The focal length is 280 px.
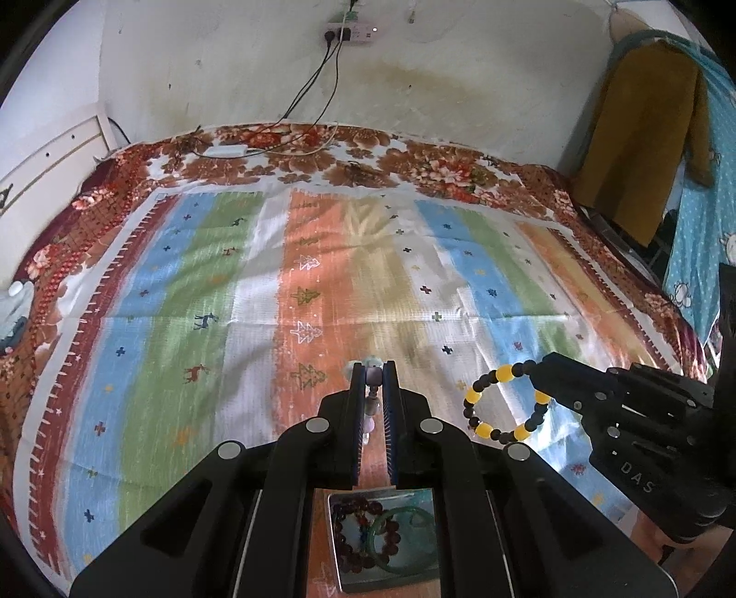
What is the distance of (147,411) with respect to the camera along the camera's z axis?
23.0 cm

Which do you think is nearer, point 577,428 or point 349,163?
point 577,428

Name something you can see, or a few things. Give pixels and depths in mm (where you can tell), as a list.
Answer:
- tray (335, 543): 187 mm
- black-and-yellow bracelet (504, 402)

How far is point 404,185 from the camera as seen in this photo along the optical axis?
0.751 m

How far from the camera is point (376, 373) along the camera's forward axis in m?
0.114

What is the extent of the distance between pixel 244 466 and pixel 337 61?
1.050m

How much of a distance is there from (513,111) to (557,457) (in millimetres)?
1206

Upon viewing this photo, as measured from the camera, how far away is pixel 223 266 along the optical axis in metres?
0.415

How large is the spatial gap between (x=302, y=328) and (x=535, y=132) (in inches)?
50.07

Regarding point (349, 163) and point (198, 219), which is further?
point (349, 163)

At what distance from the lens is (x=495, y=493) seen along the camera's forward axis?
2.40 inches

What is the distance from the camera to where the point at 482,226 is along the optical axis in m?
0.688

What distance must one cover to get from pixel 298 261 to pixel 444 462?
429 mm

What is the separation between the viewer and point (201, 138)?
712 mm

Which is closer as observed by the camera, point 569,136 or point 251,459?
point 251,459

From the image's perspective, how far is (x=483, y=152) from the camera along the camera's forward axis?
3.254 feet

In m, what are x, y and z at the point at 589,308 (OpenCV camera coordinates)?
(0.534, 0.011, 0.547)

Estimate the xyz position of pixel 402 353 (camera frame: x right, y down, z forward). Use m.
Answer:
(0.039, 0.066, 0.365)
